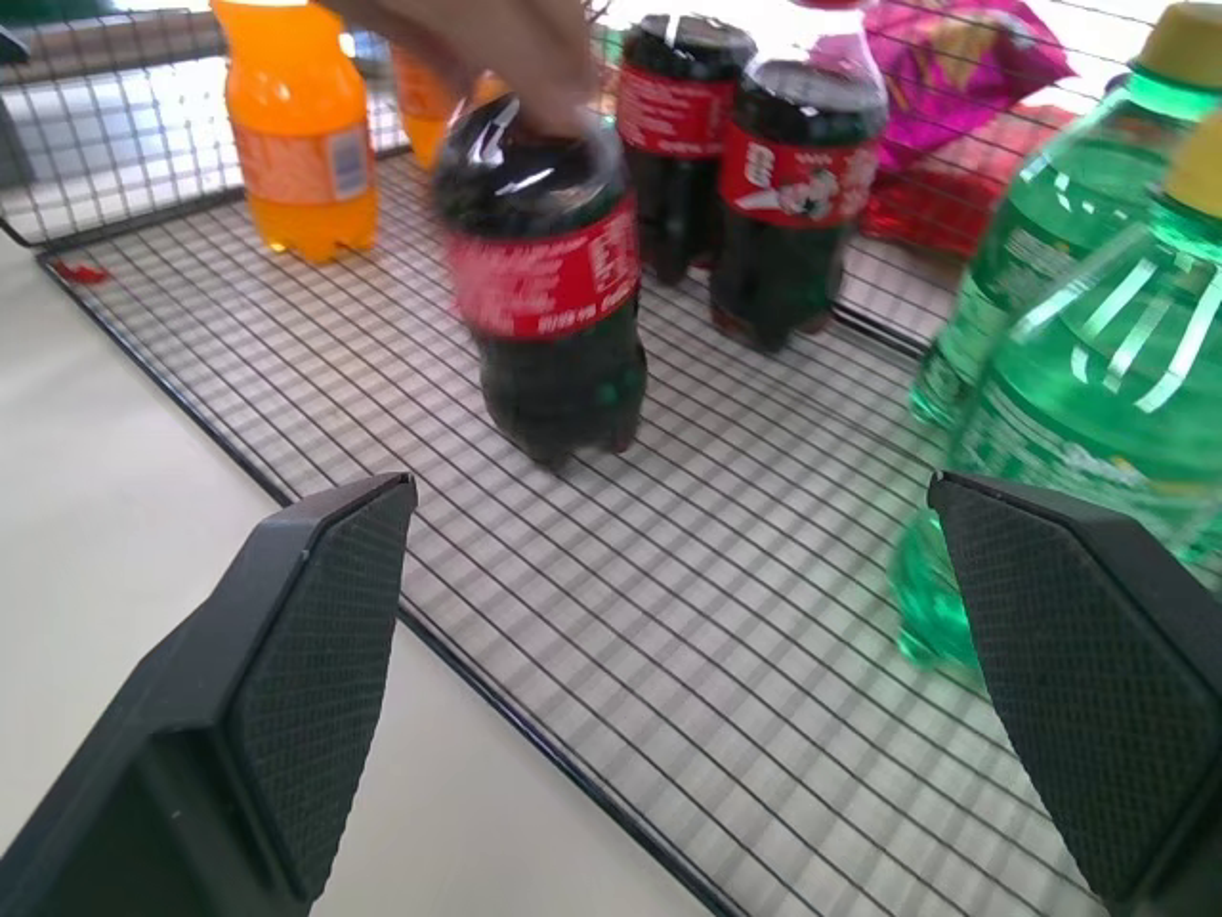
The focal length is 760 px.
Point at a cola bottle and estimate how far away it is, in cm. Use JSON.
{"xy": [545, 287], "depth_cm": 22.9}
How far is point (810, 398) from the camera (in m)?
0.346
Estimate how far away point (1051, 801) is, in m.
0.077
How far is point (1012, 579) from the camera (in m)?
0.085
